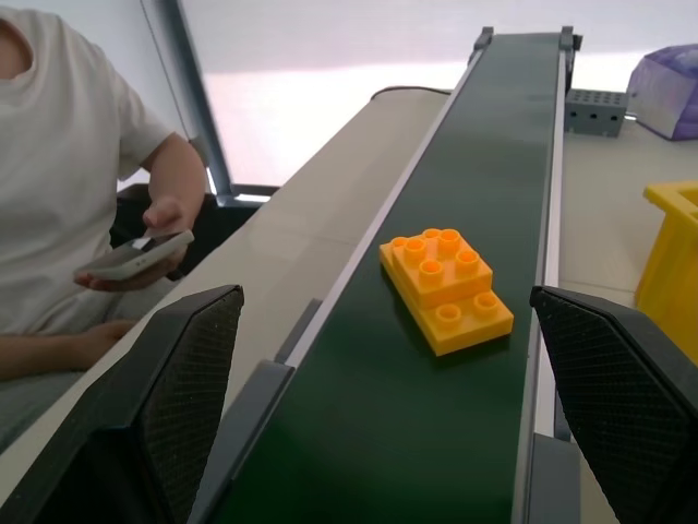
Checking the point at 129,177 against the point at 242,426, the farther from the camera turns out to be the point at 129,177.
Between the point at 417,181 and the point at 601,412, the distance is 20.5 cm.
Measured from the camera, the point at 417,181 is 26.5 cm away.
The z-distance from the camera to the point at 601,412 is 7.5 cm.
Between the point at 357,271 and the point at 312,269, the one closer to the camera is the point at 357,271.
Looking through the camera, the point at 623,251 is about 30.9 cm away.
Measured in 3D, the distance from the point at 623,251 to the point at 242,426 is 29.6 cm.
